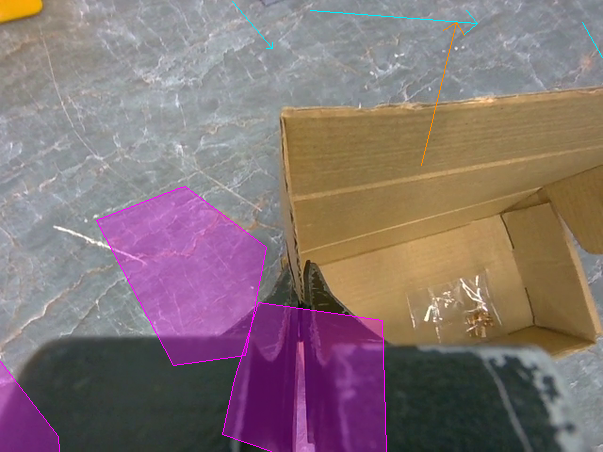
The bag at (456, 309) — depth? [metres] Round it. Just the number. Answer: 0.27
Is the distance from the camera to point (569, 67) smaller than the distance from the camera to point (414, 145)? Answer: No
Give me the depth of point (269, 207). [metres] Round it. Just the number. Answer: 0.28
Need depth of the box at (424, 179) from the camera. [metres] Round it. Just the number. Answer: 0.15
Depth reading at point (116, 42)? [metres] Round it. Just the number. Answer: 0.30
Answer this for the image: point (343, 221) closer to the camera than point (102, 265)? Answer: Yes
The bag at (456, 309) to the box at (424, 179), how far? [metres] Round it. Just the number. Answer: 0.15
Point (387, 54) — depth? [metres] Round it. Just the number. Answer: 0.33
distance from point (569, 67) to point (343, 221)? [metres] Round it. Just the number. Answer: 0.33
